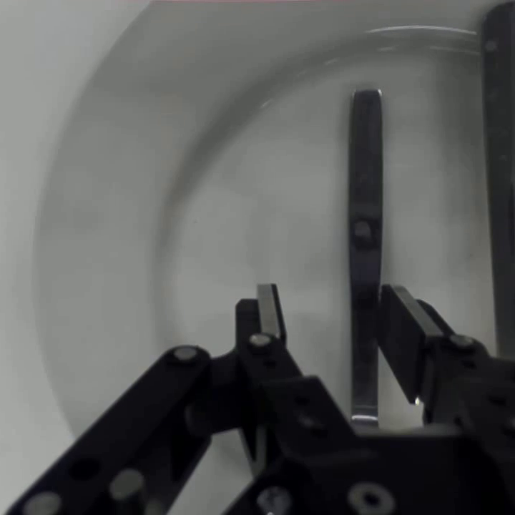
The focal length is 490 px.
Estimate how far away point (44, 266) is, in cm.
17.7
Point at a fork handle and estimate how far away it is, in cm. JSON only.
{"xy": [509, 164], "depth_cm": 15.8}
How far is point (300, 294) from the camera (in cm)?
18.4
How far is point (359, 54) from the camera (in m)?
0.17
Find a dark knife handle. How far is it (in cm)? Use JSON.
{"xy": [367, 179], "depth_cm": 17.2}
